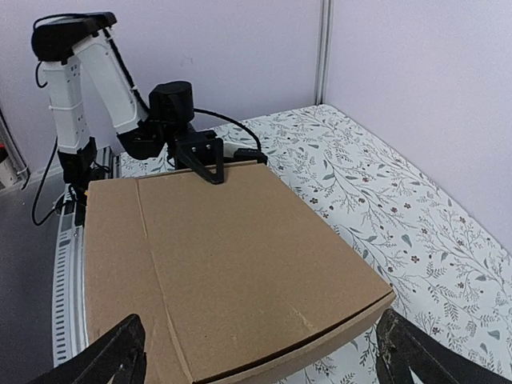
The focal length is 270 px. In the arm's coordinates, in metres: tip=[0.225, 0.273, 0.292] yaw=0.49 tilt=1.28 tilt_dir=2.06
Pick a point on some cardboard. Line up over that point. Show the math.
Cardboard: pixel (244, 288)
Where the gripper would land: (259, 370)
Error right in the image ~ -0.011 m
Error up in the image ~ 0.068 m
Image right, in the arm's axes = (cos(yaw), sin(yaw)) = (cos(0.49), sin(0.49)) = (0.882, 0.471)
Image up, in the arm's axes = (-sin(yaw), cos(yaw)) = (-0.471, 0.882)
Move = error right * image right + error up * image up = -0.011 * (0.882, 0.471) + 0.068 * (-0.471, 0.882) = (-0.042, 0.055) m
Target = tip + move = (0.225, 0.273) + (-0.042, 0.055) = (0.183, 0.328) m
Length of the move = sqrt((-0.042)**2 + 0.055**2) = 0.069 m
Already lined up (within 0.02 m)? 0.069 >= 0.02, so no
